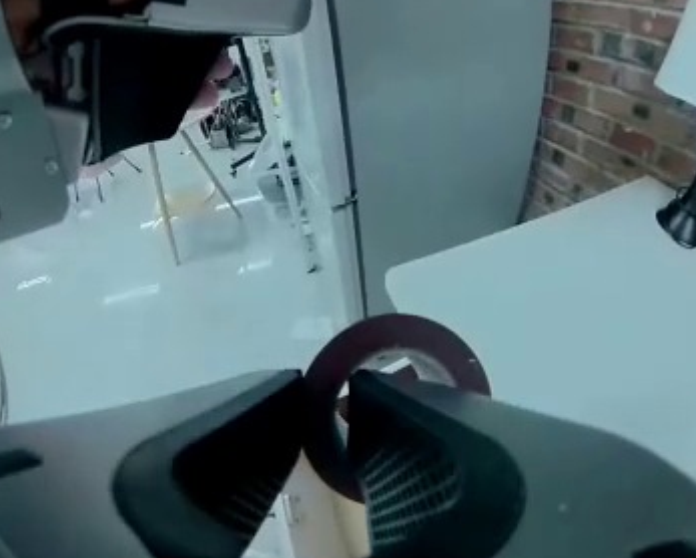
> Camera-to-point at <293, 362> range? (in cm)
I'd estimate 115.3 centimetres.
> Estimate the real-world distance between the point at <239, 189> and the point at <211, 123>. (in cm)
It's about 138.4 centimetres.
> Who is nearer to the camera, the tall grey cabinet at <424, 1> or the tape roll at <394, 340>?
It looks like the tape roll is nearer.
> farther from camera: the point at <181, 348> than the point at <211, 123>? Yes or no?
no
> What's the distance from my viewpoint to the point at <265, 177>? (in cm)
About 125.3 centimetres.
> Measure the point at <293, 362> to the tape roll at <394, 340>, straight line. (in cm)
Somewhere around 110.0 centimetres.
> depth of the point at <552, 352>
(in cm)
About 26.9 centimetres.
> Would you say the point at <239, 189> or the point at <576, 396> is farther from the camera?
The point at <239, 189> is the more distant one.
